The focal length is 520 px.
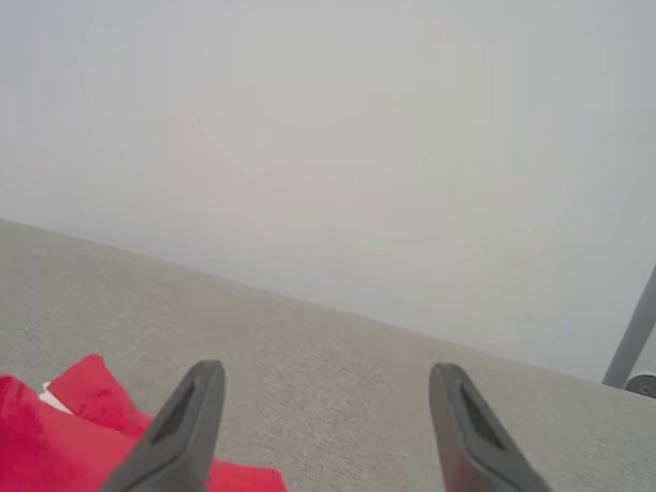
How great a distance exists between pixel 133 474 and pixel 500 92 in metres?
0.545

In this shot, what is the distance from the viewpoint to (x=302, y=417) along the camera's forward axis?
0.311 metres

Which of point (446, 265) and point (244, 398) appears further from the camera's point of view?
point (446, 265)

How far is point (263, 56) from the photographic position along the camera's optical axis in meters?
0.602

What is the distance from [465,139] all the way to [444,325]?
0.746ft

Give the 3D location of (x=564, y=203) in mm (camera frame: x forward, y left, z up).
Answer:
(559, -250, 44)

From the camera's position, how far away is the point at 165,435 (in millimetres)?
82

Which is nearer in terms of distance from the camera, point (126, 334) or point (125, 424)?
point (125, 424)

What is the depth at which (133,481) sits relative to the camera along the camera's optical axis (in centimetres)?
7.0

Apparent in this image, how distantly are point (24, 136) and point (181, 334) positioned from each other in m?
0.507

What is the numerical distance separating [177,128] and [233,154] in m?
0.081

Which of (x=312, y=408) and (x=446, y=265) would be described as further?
(x=446, y=265)

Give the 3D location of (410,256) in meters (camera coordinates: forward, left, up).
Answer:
(0.633, -0.099, -0.014)

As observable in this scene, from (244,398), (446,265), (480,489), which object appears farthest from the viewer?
(446,265)

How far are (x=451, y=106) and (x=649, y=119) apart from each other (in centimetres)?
18.7

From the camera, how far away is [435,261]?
62.5 centimetres

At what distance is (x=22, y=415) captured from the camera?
9.14 inches

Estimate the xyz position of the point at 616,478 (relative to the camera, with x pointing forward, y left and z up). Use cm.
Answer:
(29.8, -17.0, -13.7)

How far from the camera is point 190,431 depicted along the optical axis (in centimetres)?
8.1

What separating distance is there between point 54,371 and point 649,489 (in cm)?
36.9

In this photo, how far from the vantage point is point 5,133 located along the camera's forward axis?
28.34 inches

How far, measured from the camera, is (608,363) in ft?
1.981

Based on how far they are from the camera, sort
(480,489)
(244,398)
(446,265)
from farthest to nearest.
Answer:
1. (446,265)
2. (244,398)
3. (480,489)
